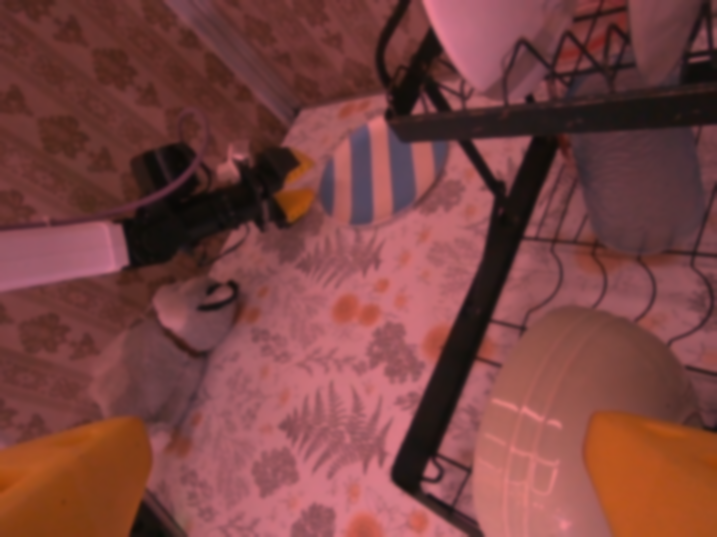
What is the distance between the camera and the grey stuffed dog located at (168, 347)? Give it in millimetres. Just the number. 605
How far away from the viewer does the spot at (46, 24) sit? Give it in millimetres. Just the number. 644
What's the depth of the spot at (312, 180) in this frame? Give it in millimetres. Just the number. 741
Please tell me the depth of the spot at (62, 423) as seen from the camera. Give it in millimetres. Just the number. 705
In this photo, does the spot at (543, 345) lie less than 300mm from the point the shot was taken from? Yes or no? yes
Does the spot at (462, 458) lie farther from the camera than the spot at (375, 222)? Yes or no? no
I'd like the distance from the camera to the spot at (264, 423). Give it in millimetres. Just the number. 535
